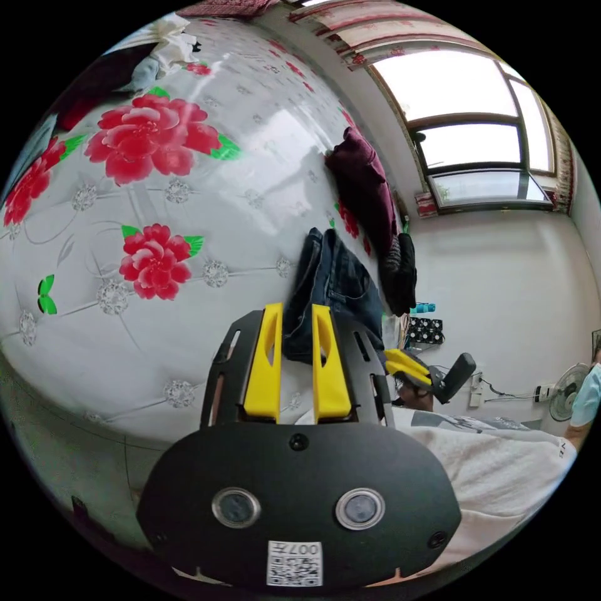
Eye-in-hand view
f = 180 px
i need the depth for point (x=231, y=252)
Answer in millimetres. It's about 205 mm away.
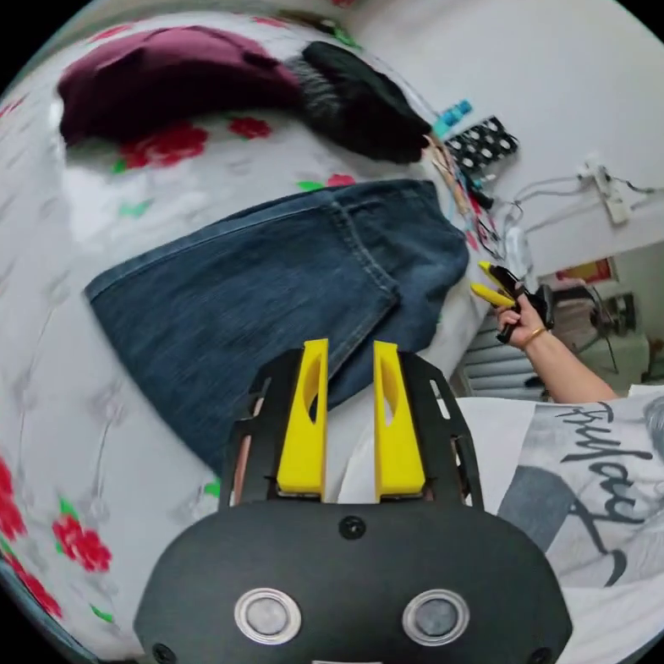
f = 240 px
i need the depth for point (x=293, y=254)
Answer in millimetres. It's about 283 mm away.
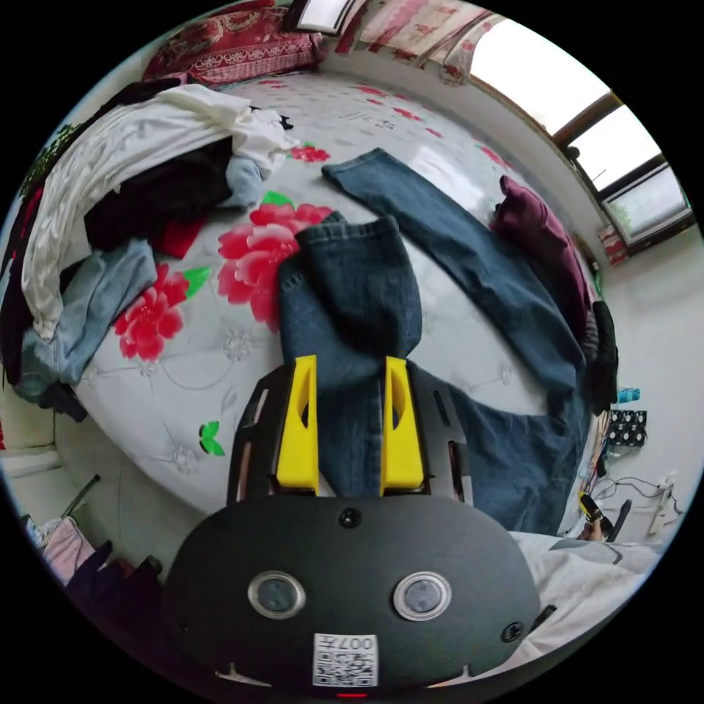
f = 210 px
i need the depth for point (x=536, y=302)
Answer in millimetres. It's about 329 mm away.
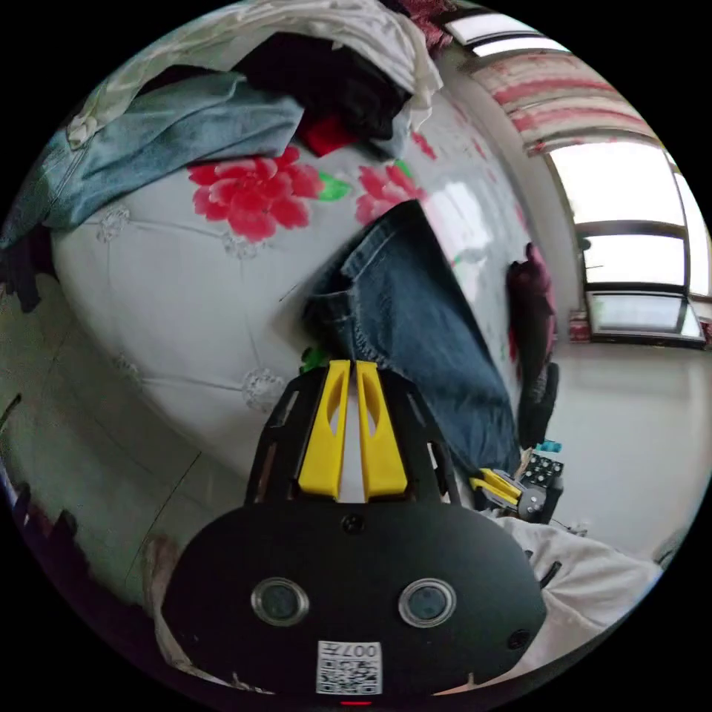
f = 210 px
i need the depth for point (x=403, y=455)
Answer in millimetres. It's about 71 mm away.
